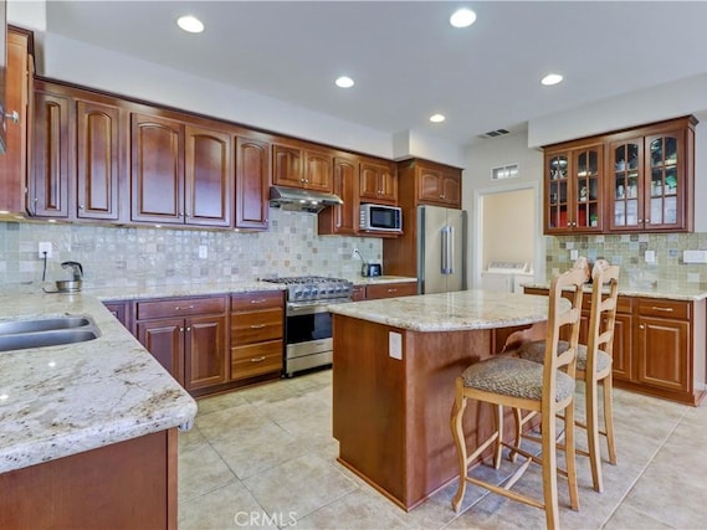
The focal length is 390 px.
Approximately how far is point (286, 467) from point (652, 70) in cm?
395

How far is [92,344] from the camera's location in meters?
1.24

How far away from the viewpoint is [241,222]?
12.0 feet

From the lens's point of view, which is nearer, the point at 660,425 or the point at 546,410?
the point at 546,410

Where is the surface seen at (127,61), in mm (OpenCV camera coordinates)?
(-1727, -1559, 2995)

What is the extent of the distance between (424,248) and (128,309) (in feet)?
10.6

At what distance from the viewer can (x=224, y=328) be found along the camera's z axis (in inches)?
129

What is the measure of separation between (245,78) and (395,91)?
4.36ft

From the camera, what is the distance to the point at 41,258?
3.01 metres

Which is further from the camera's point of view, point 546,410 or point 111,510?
point 546,410

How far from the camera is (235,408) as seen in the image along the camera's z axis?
298 cm

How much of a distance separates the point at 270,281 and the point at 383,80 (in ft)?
7.03

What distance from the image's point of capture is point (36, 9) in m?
2.28

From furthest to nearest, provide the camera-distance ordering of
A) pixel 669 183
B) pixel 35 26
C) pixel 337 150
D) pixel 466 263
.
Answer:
pixel 466 263
pixel 337 150
pixel 669 183
pixel 35 26

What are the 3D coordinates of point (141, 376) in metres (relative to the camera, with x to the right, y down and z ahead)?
(-0.50, 0.27, 0.93)

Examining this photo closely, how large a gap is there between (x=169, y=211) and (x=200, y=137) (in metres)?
0.72

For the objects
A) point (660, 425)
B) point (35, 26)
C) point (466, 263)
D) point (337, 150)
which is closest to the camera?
point (35, 26)

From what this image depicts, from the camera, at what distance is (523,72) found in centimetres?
314

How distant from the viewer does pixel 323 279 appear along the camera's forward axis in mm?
4091

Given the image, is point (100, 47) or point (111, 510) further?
point (100, 47)

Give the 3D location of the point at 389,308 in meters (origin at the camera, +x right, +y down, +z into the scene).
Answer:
(0.19, 0.23, 2.02)

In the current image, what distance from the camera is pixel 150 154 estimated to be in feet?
10.4

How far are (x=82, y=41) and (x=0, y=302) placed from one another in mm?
1887
